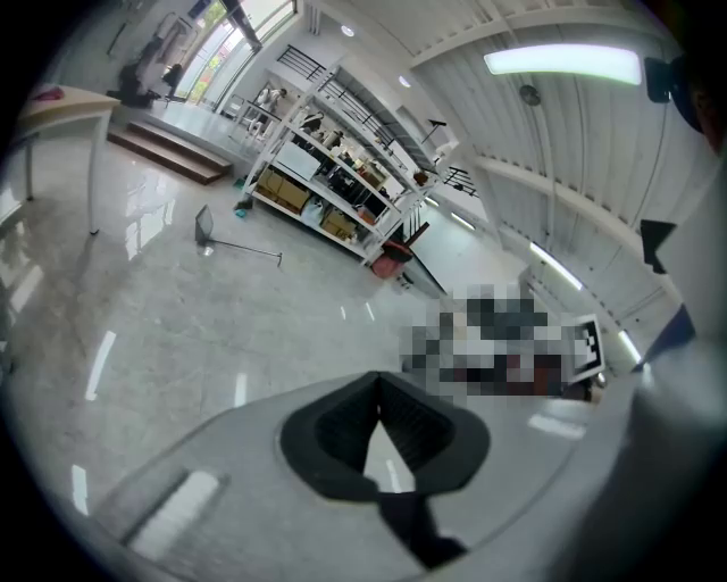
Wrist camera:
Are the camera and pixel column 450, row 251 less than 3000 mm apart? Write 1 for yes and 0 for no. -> 0
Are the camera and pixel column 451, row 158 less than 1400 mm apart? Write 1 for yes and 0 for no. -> 0
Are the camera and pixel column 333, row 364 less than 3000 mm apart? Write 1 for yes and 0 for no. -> 1
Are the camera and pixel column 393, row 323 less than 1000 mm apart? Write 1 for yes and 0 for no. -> 0
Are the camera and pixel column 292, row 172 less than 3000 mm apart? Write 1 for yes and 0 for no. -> 1
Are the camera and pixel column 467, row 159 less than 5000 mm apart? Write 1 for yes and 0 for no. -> 1
